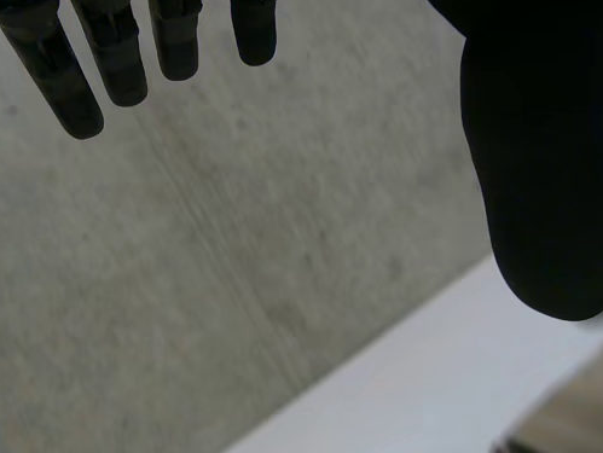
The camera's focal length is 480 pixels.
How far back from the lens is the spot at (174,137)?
23.8 in.
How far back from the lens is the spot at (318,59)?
27.3 in.
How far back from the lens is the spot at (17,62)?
21.4 in.
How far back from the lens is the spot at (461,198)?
30.0 in.
